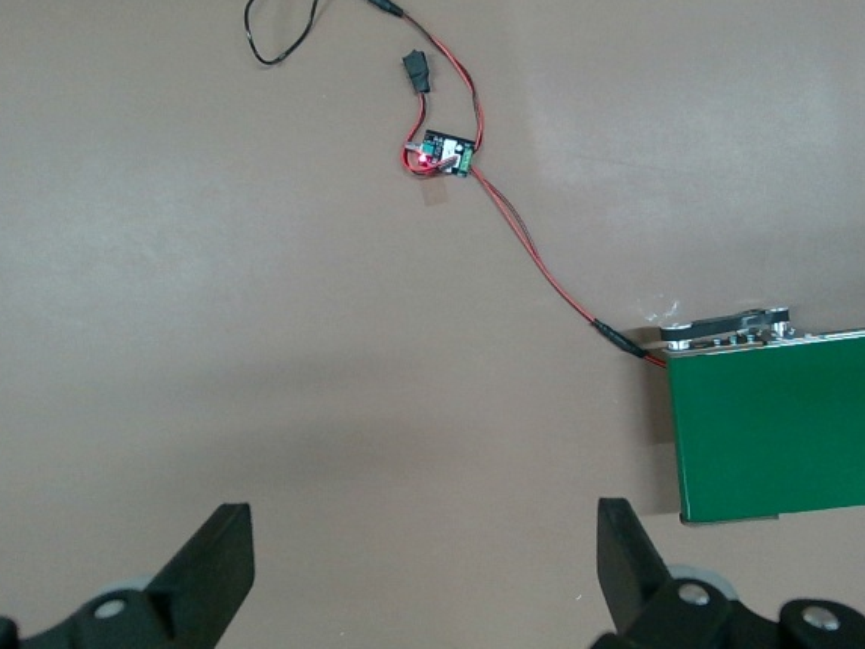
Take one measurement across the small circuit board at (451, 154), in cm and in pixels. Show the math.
Actual size: about 4.8 cm
Edge pixels: (422, 147), (470, 159)
Apparent size = sqrt((470 - 422)^2 + (159 - 147)^2) = 49 px
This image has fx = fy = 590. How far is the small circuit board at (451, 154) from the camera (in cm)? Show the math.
Depth = focal length * actual size / apparent size = 590 * 4.8 / 49 = 57.8 cm
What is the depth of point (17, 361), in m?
0.606
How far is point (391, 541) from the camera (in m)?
0.601
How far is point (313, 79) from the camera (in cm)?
57.2
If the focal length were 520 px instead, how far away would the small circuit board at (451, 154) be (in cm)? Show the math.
Depth = focal length * actual size / apparent size = 520 * 4.8 / 49 = 50.9 cm
